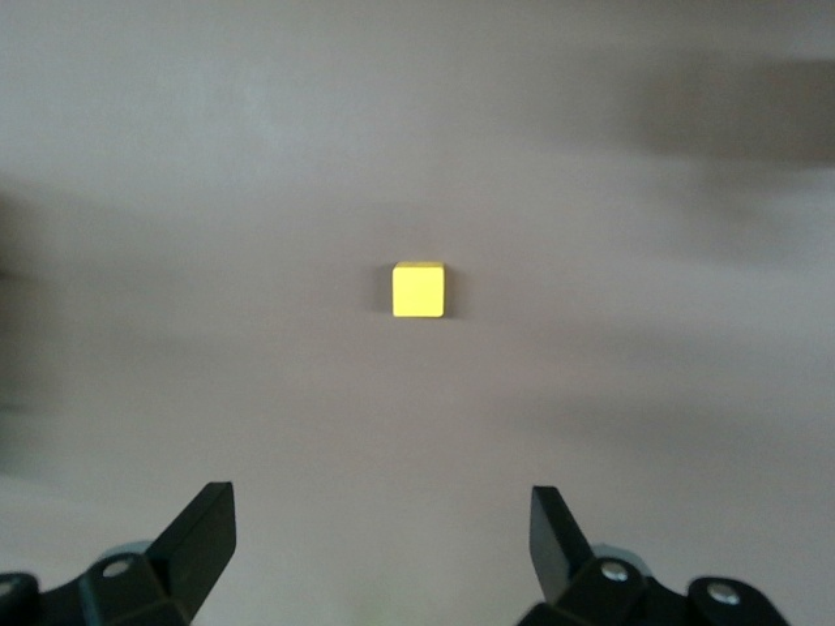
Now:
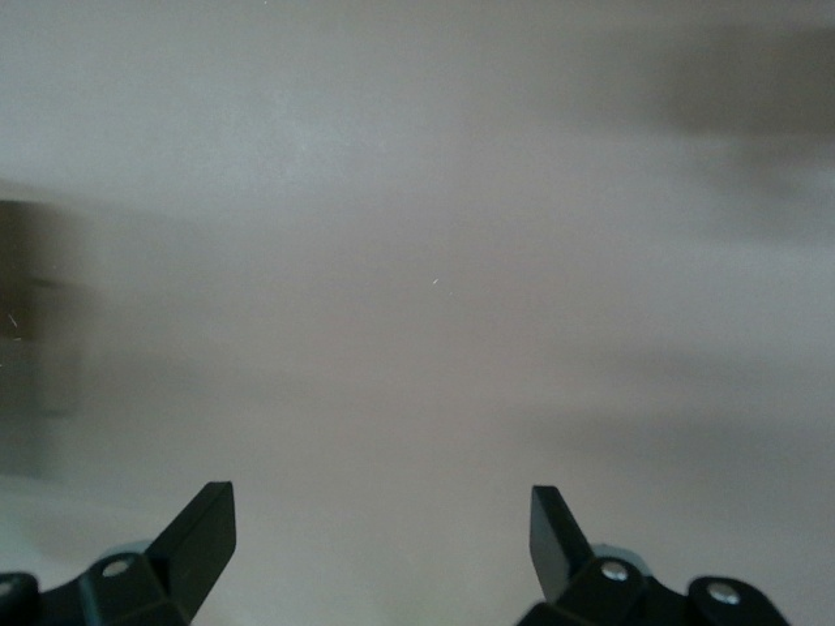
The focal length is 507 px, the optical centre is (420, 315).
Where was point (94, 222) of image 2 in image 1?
[54, 213]
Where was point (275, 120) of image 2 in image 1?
[246, 118]
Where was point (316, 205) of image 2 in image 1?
[286, 206]
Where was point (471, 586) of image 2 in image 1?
[431, 580]
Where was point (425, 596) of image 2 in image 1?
[386, 589]
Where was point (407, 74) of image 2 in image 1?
[381, 79]
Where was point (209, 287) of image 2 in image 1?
[175, 284]
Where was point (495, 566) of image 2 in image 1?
[454, 561]
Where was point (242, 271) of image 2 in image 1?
[209, 270]
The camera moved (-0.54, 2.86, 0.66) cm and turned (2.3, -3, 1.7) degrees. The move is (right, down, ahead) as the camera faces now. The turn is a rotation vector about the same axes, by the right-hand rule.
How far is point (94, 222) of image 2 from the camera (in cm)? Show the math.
Match in image 1: (54, 213)
Lens distortion: small
With the camera's turn undone = (54, 213) rotated by (-2.3, 3, -1.7) degrees = (93, 247)
Parallax in y = 247 - 222 = 25 px
Pixels from centre = 247 - 315 = -68 px
Depth = (focal length * move down - pixels from centre * move ahead) / parallax = (507 * 2.86 - (-68) * 0.66) / 25 = (1450.02 - (-44.88)) / 25 = 1494.9 / 25 = 59.8 cm
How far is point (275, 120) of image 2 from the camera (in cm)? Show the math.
Match in image 1: (246, 118)
Lens distortion: small
With the camera's turn undone = (246, 118) rotated by (-2.3, 3, -1.7) degrees = (272, 149)
Parallax in y = 149 - 120 = 29 px
Pixels from centre = 149 - 315 = -166 px
Depth = (focal length * move down - pixels from centre * move ahead) / parallax = (507 * 2.86 - (-166) * 0.66) / 29 = (1450.02 - (-109.56)) / 29 = 1559.58 / 29 = 53.8 cm
